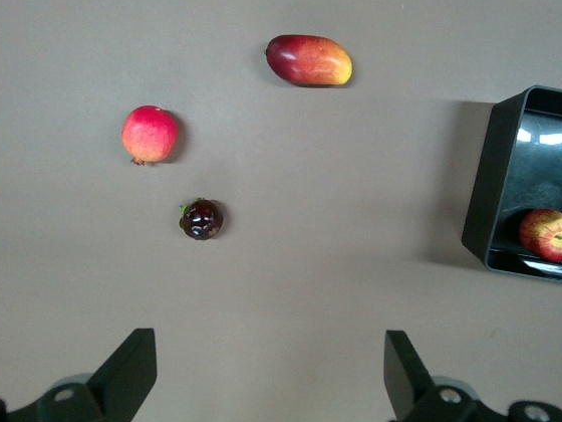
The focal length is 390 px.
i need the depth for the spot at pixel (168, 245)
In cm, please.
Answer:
62.5 centimeters
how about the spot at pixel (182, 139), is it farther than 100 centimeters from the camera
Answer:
no
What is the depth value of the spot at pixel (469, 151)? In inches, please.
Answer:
22.8 inches
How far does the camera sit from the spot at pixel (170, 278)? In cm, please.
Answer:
63.4 centimeters
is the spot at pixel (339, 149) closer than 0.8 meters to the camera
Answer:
yes
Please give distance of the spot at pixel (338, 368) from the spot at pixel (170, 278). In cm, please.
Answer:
31.3 centimeters
